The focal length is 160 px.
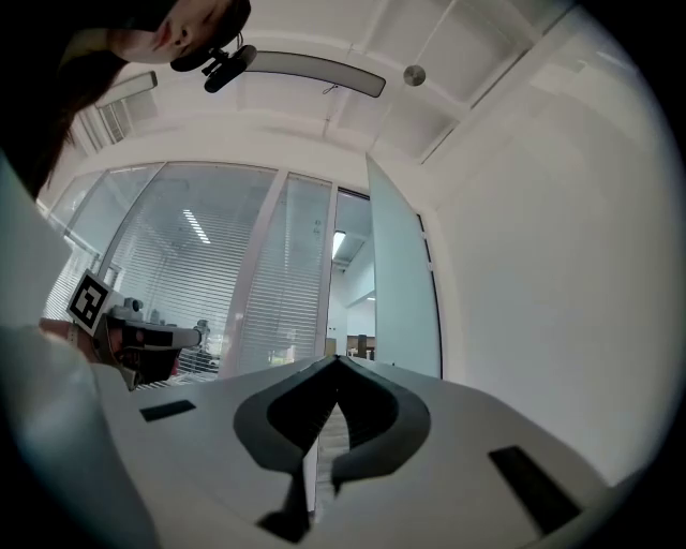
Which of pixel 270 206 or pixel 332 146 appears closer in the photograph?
pixel 270 206

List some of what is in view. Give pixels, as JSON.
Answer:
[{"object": "door", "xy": [404, 300]}]

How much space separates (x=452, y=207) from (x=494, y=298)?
997mm

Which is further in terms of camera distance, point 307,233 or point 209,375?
point 307,233

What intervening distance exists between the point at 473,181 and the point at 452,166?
44.8 cm

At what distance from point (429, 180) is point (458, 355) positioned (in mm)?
2067

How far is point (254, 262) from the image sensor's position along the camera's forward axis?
2.728 feet

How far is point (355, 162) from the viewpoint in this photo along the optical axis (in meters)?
1.486

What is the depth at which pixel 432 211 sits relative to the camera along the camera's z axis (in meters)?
1.601

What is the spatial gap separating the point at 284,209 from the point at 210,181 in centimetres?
65.8

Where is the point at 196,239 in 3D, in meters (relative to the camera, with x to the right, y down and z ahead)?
(-0.877, -0.208, 0.761)

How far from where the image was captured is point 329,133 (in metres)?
1.592

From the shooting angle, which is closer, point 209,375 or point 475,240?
point 209,375

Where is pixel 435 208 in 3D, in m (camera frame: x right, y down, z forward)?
(1.056, -0.758, 1.643)

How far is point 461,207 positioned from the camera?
1311 mm

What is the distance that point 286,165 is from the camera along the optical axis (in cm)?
117.6

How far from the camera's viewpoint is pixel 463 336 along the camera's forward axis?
1.094 metres

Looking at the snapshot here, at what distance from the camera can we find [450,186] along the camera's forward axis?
1475 millimetres
